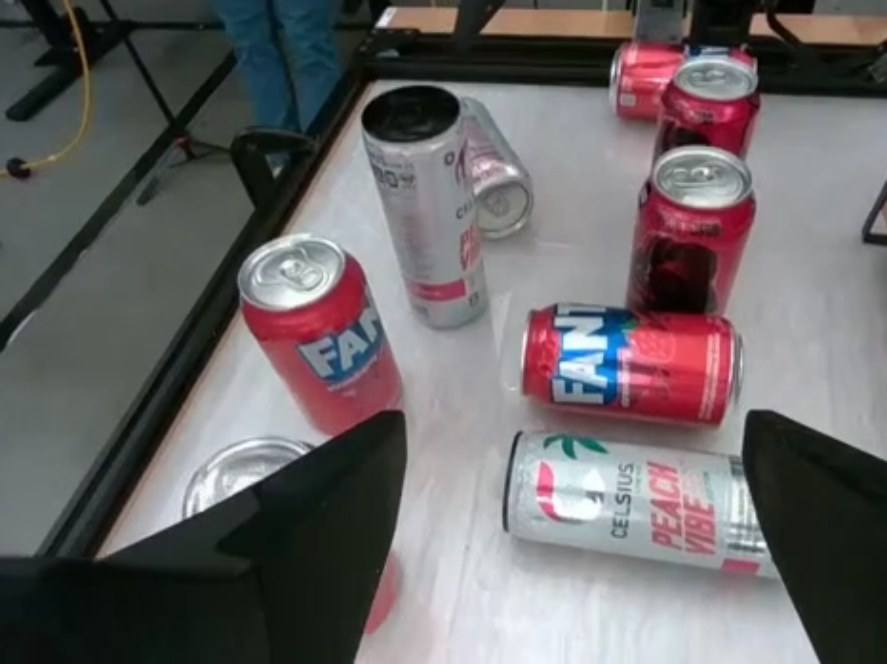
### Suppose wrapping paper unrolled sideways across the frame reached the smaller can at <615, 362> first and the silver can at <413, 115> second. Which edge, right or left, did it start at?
right

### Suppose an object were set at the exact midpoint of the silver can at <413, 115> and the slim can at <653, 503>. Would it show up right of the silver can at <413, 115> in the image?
yes

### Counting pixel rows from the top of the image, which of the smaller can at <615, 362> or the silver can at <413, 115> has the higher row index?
the smaller can

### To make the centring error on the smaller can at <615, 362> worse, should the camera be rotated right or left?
left

